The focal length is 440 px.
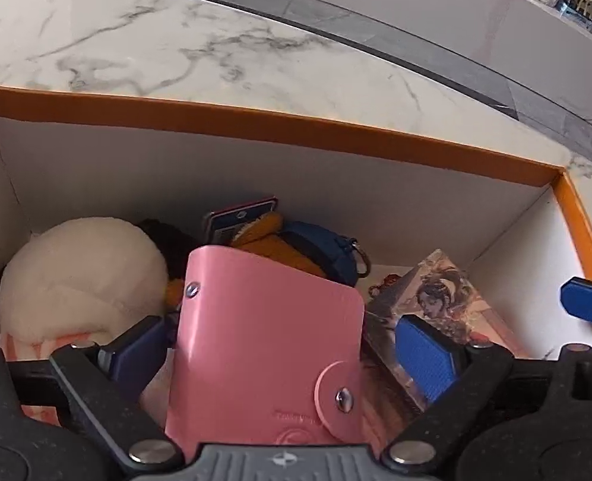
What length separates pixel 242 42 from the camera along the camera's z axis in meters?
0.385

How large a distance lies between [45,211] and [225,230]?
9.9 cm

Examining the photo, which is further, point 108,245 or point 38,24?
point 38,24

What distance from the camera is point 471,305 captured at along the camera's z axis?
0.195 meters

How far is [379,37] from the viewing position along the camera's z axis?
4.122 feet

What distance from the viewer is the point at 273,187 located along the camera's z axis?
208 mm

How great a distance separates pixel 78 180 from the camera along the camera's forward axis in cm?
18.9

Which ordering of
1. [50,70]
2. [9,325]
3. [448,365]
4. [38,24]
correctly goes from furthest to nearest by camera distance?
[38,24] → [50,70] → [9,325] → [448,365]

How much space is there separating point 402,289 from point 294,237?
58mm

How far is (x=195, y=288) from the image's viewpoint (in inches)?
6.02

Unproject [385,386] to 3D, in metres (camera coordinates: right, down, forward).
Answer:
(0.040, 0.066, 0.191)

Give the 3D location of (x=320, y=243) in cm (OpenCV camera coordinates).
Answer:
(1.2, 0.1, 21.5)

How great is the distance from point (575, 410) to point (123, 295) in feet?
0.515

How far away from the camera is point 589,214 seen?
1.296 ft

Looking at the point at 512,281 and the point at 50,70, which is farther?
the point at 50,70

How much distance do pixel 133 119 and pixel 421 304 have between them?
148mm

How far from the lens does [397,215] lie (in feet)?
0.768
